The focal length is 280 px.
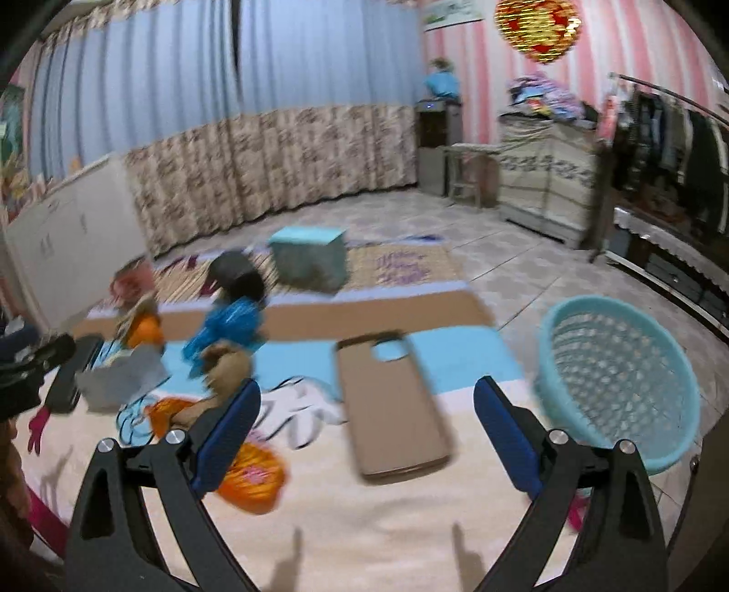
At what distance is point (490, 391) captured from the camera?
0.089 meters

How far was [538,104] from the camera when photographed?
1288 mm

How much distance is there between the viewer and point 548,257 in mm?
1465

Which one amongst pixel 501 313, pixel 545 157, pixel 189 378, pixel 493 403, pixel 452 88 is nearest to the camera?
pixel 493 403

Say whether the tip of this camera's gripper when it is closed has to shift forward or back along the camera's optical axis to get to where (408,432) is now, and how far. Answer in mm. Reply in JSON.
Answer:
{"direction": "forward", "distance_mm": 67}

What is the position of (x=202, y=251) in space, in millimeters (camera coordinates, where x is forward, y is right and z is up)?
(1870, -1252, 365)

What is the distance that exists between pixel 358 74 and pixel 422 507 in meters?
2.980

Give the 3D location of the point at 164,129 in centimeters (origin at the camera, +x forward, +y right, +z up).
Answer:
(145.2, -156.3, 131.8)

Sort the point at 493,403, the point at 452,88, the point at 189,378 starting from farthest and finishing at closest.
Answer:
the point at 452,88
the point at 189,378
the point at 493,403

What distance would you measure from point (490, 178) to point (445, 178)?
46.1 cm

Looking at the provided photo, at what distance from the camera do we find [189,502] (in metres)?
0.040

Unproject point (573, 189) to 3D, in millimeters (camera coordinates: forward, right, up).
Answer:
(1385, 1387, 728)

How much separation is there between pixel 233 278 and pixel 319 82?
253.0cm

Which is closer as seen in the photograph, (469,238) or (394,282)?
(394,282)

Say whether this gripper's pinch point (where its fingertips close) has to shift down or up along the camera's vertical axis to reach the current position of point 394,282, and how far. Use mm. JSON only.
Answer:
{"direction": "up", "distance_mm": 59}

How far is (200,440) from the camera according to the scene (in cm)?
6.4

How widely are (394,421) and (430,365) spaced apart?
71mm

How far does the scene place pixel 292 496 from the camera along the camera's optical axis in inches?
6.13

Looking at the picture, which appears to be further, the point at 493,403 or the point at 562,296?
the point at 562,296

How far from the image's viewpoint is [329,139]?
2.305 metres

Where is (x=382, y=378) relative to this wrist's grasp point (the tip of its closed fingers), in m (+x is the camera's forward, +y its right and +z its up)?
(0.117, 0.014, -0.035)

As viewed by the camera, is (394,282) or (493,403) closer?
(493,403)

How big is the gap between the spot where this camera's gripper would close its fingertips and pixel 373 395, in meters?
0.111

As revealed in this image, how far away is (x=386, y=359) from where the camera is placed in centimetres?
26.8

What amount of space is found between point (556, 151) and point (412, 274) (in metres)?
1.816

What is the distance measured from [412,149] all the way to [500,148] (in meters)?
1.203

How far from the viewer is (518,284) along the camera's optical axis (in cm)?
124.0
